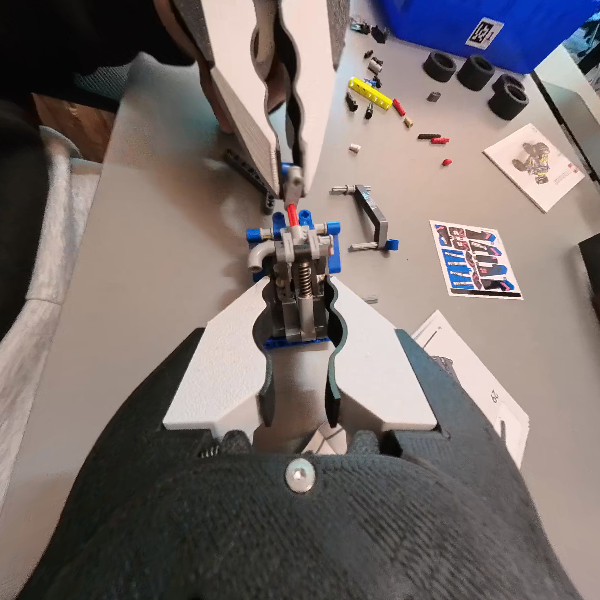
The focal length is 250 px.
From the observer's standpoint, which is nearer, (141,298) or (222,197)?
(141,298)

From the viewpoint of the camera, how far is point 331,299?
4.65 inches

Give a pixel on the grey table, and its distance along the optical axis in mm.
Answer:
(162, 292), 160 mm

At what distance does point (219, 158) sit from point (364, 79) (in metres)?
0.229

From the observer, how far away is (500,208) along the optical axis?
28.1 cm

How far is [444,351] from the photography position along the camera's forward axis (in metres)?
0.197

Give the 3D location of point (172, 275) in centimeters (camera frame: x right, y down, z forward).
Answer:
(-8.4, -1.6, 16.6)

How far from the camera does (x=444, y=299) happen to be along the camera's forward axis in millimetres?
215

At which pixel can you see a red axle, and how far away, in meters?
(291,212), 0.140 meters

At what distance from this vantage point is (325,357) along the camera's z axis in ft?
0.564

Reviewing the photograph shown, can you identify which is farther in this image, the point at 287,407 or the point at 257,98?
the point at 287,407

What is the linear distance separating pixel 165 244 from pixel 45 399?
4.14 inches

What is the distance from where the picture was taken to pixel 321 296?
13.7 centimetres

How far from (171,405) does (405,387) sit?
64mm

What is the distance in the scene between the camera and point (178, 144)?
0.203 m

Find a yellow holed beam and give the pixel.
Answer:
[370, 92]

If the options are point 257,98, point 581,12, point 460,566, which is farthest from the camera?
point 581,12

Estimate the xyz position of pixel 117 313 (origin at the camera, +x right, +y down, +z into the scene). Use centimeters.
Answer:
(-10.9, 0.8, 14.9)

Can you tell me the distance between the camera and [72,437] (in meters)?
0.125

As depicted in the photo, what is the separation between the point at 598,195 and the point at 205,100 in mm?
511
